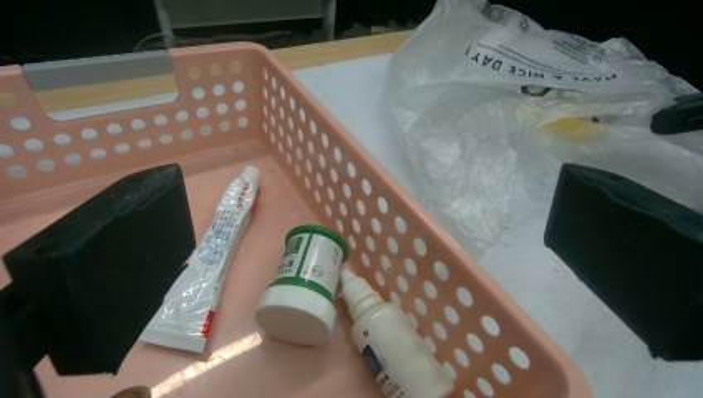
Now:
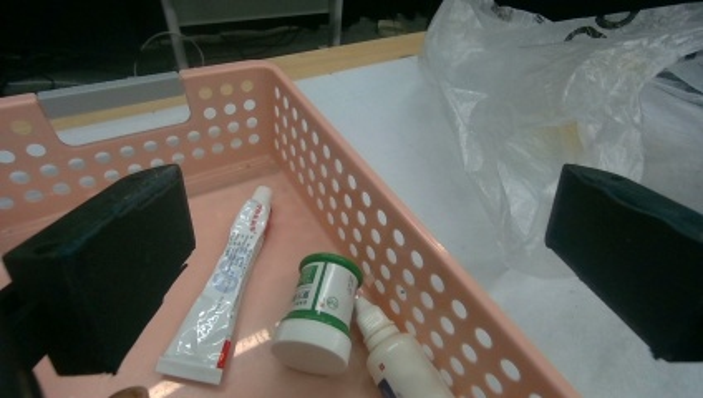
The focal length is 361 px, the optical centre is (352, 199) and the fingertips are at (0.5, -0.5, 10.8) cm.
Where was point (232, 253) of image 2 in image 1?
[218, 228]
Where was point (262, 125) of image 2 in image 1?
[251, 108]
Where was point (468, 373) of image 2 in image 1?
[451, 338]
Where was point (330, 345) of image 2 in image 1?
[315, 310]
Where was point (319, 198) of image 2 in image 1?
[306, 176]
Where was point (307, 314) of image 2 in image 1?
[292, 280]
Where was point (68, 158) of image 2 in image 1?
[54, 133]
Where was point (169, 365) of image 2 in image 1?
[152, 334]
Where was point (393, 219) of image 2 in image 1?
[378, 187]
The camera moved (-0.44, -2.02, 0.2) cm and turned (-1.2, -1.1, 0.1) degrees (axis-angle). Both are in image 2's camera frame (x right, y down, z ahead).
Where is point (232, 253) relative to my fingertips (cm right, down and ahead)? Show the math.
Same point in image 1: (218, 228)
Lens distortion: small
Corrected for the turn = (218, 228) rotated by (1.2, 1.1, -0.1) degrees = (226, 220)
Disparity in y = 220 - 253 = -33 px
Pixels from centre = 220 - 199 = 21 px
Depth = (focal length * move down - pixels from centre * move ahead) / disparity = (361 * (-2.02) - 21 * 0.2) / (-33) = (-729.22 - 4.2) / (-33) = -733.42 / (-33) = 22.2 cm
Right of the camera = (x - centre x) * depth / focal length = (232 - 352) * 22.2 / 361 = -7.4 cm
Down from the camera = (y - centre y) * depth / focal length = (253 - 199) * 22.2 / 361 = 3.3 cm
From the fingertips = (right, down, depth) - fingertips = (-7.4, 3.3, 22.2) - (0.5, -0.5, 10.8) = (-7.9, 3.8, 11.4) cm
Would closing now pinch that exact spot? no
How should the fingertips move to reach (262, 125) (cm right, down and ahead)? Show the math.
Same point in image 1: (251, 108)
Lens distortion: small
Corrected for the turn = (251, 108) rotated by (1.2, 1.1, -0.1) degrees = (258, 101)
Disparity in y = 101 - 125 = -24 px
Pixels from centre = 101 - 199 = -98 px
Depth = (focal length * move down - pixels from centre * move ahead) / disparity = (361 * (-2.02) - (-98) * 0.2) / (-24) = (-729.22 - (-19.6)) / (-24) = -709.62 / (-24) = 29.6 cm
Right of the camera = (x - centre x) * depth / focal length = (262 - 352) * 29.6 / 361 = -7.4 cm
Down from the camera = (y - centre y) * depth / focal length = (125 - 199) * 29.6 / 361 = -6.1 cm
From the fingertips = (right, down, depth) - fingertips = (-7.4, -6.1, 29.6) - (0.5, -0.5, 10.8) = (-7.9, -5.6, 18.8) cm
Would closing now pinch that exact spot? no
